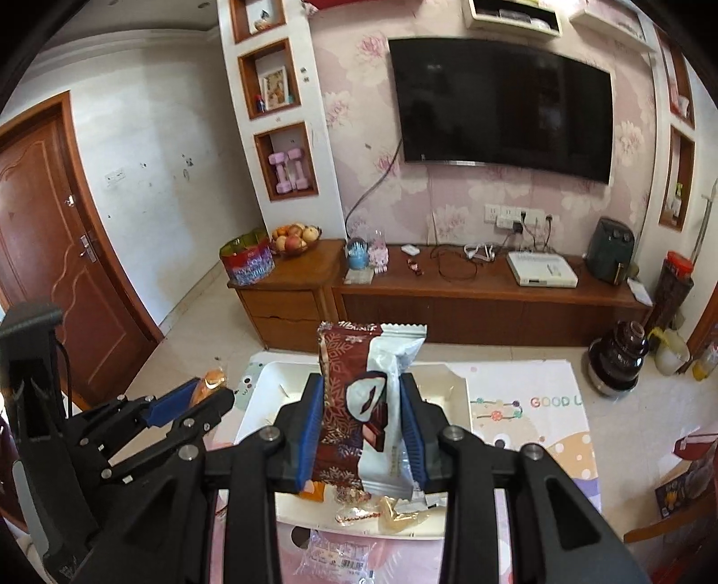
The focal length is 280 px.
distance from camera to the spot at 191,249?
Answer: Depth: 202.1 cm.
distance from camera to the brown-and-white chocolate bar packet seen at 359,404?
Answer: Depth: 11.1 cm.
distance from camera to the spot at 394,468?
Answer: Depth: 9.9 cm.
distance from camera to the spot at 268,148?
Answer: Depth: 118.2 cm.
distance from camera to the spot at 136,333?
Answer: Depth: 160.7 cm.
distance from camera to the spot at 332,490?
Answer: Depth: 32.7 cm.
